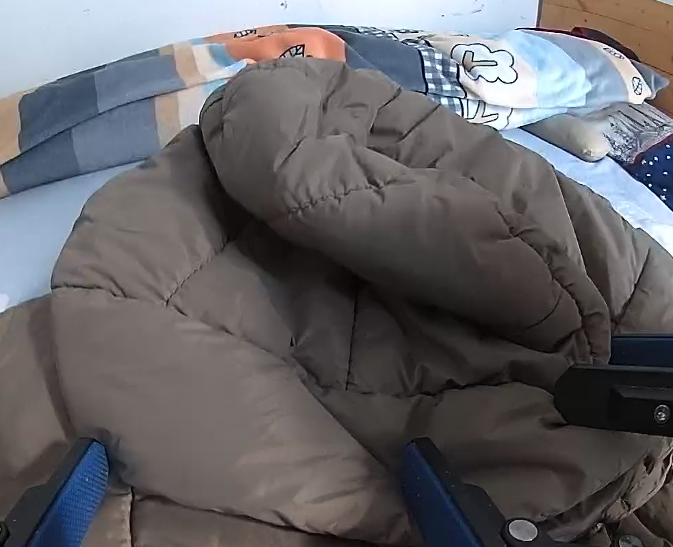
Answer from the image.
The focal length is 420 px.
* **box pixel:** no box visible
* **rolled patchwork blanket (x, y):** (52, 139)
* **depth reading for the brown quilted puffer jacket at (258, 350):** 11.9 centimetres
* **the spot at pixel (413, 396) distance from viewpoint:** 12.6 centimetres
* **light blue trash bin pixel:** not in this picture
